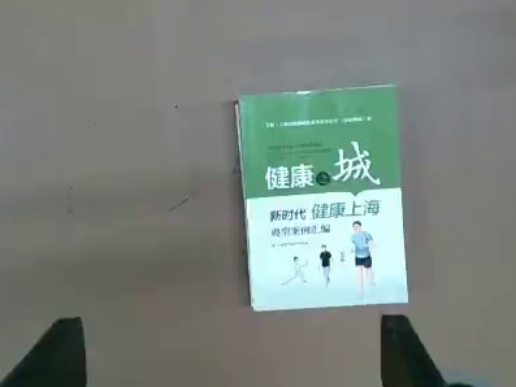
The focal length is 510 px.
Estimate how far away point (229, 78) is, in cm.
58.9
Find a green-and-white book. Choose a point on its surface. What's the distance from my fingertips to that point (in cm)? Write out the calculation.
Where the fingertips would meet: at (236, 318), depth: about 15.6 cm
Green-and-white book: at (322, 200), depth: about 55.5 cm
Ahead = object depth - fingertip depth = 55.5 - 15.6 = 39.9 cm
Right of the fingertips: about 7.3 cm
Down from the fingertips: about 0.9 cm
Total distance = sqrt(ahead^2 + right^2 + down^2) = sqrt(39.9^2 + 7.3^2 + 0.9^2) = 40.6 cm
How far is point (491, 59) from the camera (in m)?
0.596
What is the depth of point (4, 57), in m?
0.582
